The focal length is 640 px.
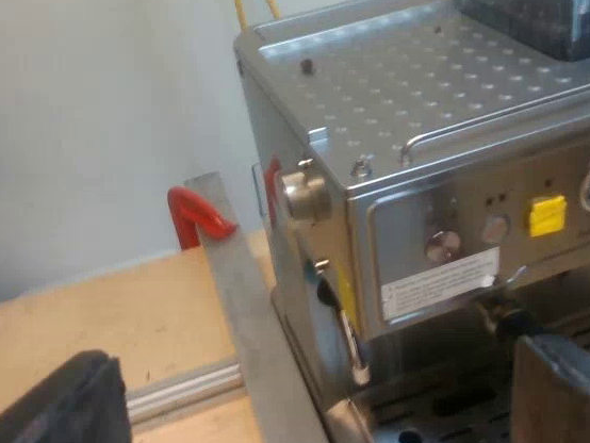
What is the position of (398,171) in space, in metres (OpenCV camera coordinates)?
(0.050, -0.024, 0.313)

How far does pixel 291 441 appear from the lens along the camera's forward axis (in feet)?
1.732

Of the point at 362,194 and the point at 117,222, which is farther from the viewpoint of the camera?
the point at 117,222

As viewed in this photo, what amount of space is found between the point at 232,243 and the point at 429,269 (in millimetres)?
460

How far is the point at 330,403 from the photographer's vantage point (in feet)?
1.794

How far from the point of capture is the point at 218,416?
0.625 m

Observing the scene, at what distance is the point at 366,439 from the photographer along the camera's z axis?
513 millimetres

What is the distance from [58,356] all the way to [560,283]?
1.764 ft

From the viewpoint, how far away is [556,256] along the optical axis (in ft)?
1.221

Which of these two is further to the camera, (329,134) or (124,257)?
(124,257)

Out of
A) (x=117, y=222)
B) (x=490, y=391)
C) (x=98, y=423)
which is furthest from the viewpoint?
(x=117, y=222)

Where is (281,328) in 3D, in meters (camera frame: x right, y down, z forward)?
(-0.013, 0.107, 0.643)

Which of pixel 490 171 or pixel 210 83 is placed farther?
pixel 210 83

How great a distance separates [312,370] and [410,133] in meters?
0.294

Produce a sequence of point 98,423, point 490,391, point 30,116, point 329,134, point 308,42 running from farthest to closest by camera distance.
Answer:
point 30,116, point 490,391, point 308,42, point 329,134, point 98,423

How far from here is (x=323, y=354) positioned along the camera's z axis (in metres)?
0.520

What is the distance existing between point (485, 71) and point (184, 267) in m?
0.541

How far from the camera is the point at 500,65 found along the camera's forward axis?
38.9 cm

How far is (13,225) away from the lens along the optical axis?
93.3 cm

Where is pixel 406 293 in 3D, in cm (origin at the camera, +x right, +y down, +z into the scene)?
(6.1, 3.9, 35.1)

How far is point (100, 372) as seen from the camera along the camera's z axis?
4.17 inches

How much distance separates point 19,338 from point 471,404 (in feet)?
1.750

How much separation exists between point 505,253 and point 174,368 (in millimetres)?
434
